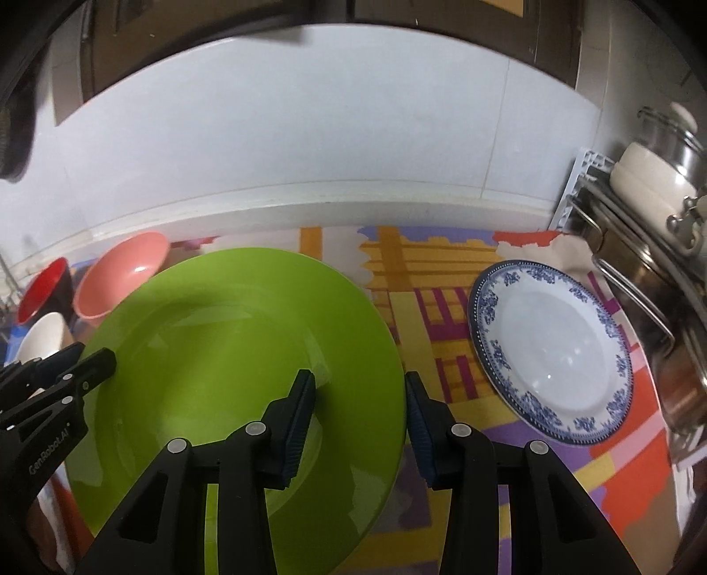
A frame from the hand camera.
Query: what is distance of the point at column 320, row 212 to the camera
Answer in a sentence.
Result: From the lens, the point at column 320, row 212 is about 11.2 inches away.
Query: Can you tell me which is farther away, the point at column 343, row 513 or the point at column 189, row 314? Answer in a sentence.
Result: Of the two, the point at column 343, row 513 and the point at column 189, row 314, the farther is the point at column 189, row 314.
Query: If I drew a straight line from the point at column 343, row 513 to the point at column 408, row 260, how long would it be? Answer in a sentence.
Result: Taking depth into account, the point at column 343, row 513 and the point at column 408, row 260 are 9.4 inches apart.
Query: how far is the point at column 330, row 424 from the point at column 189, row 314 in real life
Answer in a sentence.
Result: The estimated distance from the point at column 330, row 424 to the point at column 189, row 314 is 5.0 inches.
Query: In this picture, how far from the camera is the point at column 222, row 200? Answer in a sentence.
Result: The range from the camera to the point at column 222, row 200 is 10.6 inches.
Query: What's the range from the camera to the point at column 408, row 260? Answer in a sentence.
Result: The point at column 408, row 260 appears at a camera distance of 10.8 inches.
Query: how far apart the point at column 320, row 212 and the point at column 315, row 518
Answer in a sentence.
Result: A string stretched from the point at column 320, row 212 to the point at column 315, row 518 would measure 10.9 inches.
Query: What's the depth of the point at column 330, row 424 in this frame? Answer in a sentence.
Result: The point at column 330, row 424 appears at a camera distance of 4.0 inches.
